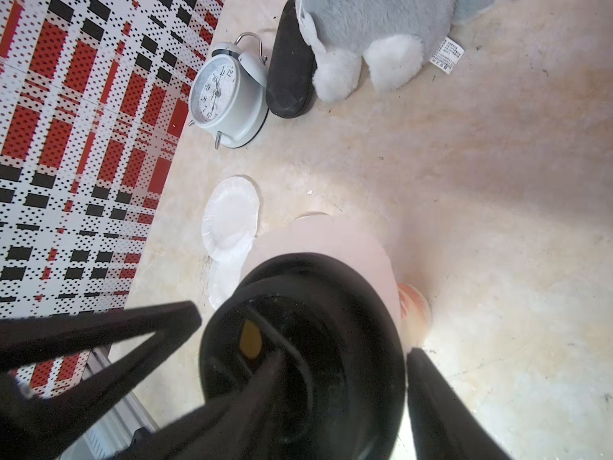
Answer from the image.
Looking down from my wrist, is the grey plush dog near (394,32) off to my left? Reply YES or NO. NO
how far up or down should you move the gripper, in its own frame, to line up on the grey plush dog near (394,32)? Go 5.2 in up.
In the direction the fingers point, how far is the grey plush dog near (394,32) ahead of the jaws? Looks like 9.1 in.
